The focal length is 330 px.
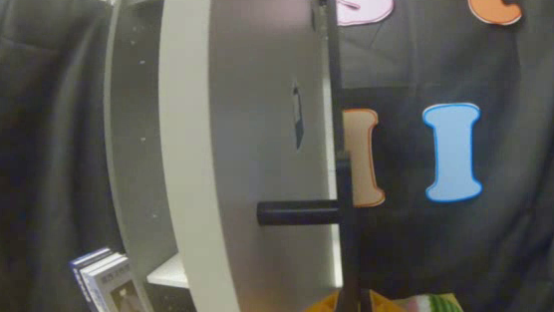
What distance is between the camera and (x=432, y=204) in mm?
807

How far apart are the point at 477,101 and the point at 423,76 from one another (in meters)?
0.166

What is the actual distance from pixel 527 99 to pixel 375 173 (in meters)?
0.496

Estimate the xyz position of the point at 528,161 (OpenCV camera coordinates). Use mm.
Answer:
(671, 14, 692)

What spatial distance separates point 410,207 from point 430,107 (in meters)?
0.321

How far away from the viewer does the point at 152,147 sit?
0.619m

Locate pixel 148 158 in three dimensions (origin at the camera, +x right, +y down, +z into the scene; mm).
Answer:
(-252, 5, 606)

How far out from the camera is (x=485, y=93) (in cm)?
72.2

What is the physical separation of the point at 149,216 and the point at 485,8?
1.008 meters

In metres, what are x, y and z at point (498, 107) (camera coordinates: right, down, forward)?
(0.579, -0.158, 0.715)

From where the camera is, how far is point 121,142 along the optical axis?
0.531 metres

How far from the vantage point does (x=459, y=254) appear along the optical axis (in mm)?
798

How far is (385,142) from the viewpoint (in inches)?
32.56

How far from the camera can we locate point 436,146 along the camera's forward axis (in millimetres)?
783

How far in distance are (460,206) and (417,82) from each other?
1.354ft

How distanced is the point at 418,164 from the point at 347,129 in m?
0.222

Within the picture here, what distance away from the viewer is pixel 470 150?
75.4cm

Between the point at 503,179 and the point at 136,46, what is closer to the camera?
the point at 136,46

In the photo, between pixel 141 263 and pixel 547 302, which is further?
pixel 547 302

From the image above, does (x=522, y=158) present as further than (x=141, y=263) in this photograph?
Yes

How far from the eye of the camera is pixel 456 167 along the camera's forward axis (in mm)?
772
